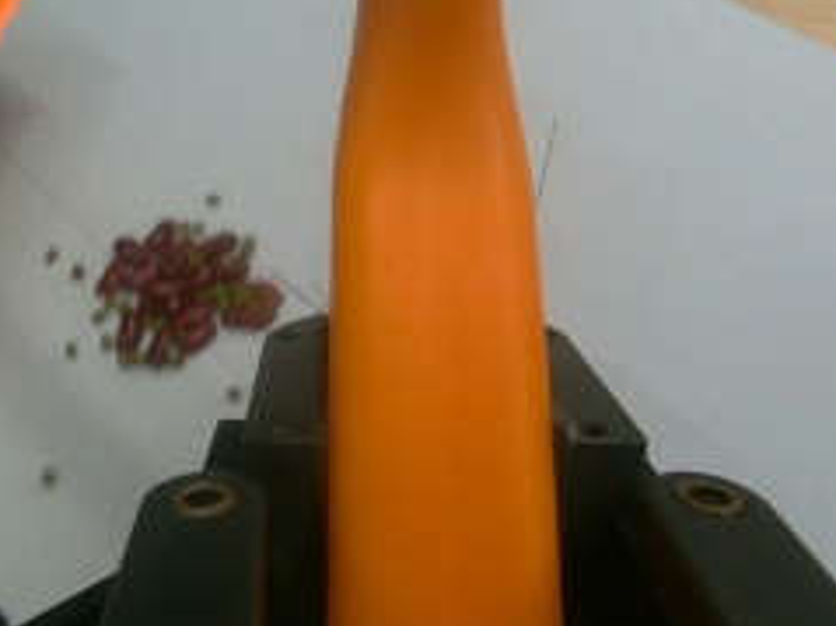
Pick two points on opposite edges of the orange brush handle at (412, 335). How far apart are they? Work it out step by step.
Real span ≈ 2.3 cm
Endpoints: (330, 335), (543, 335)
Span in pixels = 543 - 330 = 213 px
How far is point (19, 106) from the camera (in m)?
0.309
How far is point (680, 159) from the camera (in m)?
0.298
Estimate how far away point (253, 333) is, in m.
0.250
